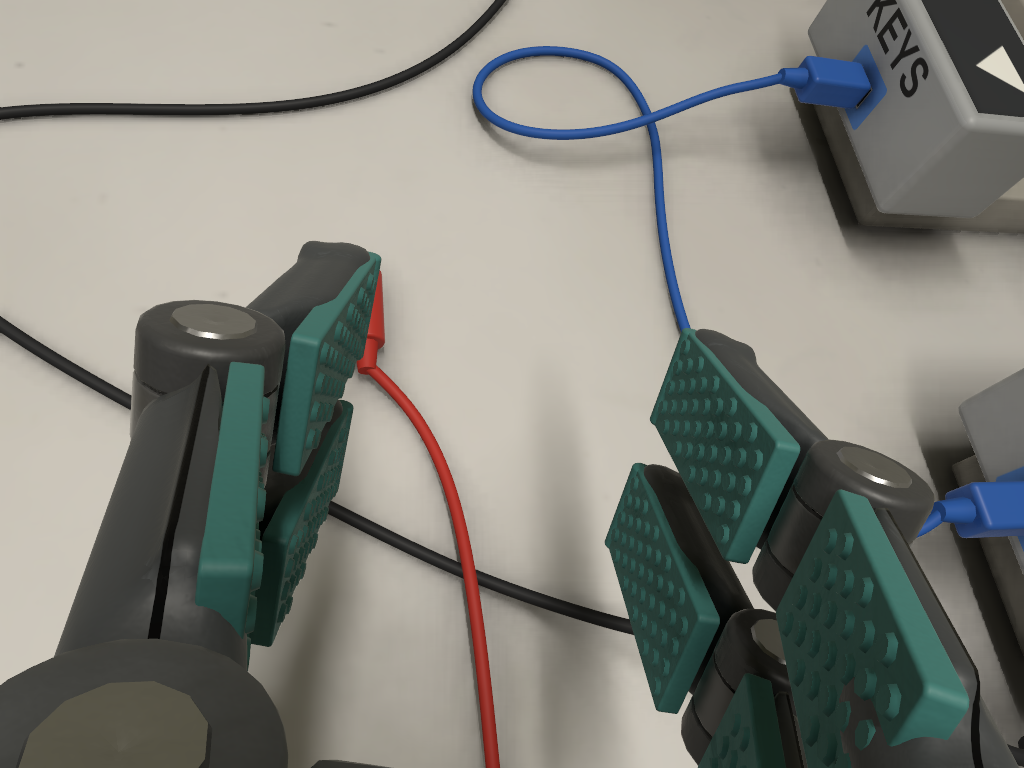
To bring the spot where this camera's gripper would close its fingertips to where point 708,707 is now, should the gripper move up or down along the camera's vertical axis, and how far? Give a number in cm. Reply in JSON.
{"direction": "down", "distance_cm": 3.6}

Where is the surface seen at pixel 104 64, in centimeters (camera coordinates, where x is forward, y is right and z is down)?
(28.3, -15.8, -12.4)

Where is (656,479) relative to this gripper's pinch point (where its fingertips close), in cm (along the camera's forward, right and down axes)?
(1.3, 2.9, 0.7)

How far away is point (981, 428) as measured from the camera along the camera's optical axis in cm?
25.2

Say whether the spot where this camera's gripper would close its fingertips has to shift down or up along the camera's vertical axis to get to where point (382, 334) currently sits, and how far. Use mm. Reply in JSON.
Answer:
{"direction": "up", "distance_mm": 28}

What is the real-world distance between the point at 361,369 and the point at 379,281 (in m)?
0.03

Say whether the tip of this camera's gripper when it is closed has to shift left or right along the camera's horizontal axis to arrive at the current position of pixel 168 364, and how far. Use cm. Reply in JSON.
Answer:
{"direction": "left", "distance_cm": 3.5}

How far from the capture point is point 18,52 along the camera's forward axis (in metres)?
0.28

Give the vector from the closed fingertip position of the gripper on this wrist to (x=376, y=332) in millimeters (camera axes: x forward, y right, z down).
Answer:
(115, -44, -29)

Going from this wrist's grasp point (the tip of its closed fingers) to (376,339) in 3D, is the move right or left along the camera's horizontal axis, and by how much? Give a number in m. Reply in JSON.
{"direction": "left", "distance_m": 0.044}

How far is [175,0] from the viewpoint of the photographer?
0.30 meters

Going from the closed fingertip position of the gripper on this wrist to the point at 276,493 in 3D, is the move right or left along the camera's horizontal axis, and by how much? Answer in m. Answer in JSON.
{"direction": "left", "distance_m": 0.034}

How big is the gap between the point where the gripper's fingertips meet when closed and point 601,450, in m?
0.13

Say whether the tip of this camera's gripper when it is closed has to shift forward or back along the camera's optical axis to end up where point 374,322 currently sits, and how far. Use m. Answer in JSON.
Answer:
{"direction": "forward", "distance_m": 0.116}

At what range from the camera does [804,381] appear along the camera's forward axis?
0.944 feet

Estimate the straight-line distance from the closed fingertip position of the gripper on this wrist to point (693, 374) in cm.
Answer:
3.6

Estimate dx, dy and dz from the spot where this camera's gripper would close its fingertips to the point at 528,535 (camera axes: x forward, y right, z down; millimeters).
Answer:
(108, 7, 38)

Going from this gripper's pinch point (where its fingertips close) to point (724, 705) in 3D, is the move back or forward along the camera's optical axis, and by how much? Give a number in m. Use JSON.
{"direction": "back", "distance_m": 0.024}
